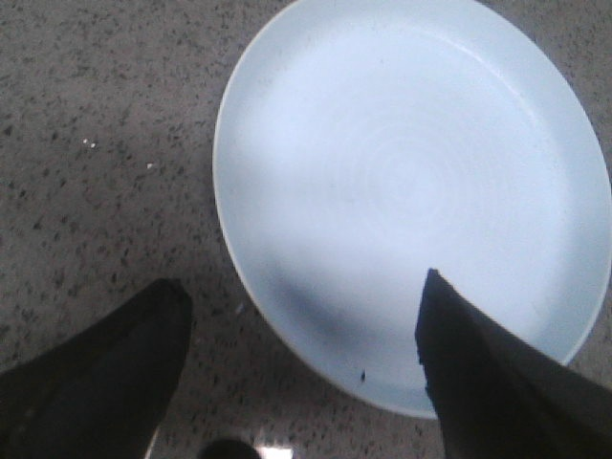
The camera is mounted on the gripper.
camera range to the spot at pixel (70, 43) (inches) ... 7.7
additional distance the spot at pixel (551, 223) beyond the spot at pixel (55, 251) (inches) ... 2.3
3D distance between the spot at pixel (70, 43) and the spot at pixel (55, 251) (inches) ... 3.4
estimated depth of the spot at pixel (8, 180) (inches) ... 6.9
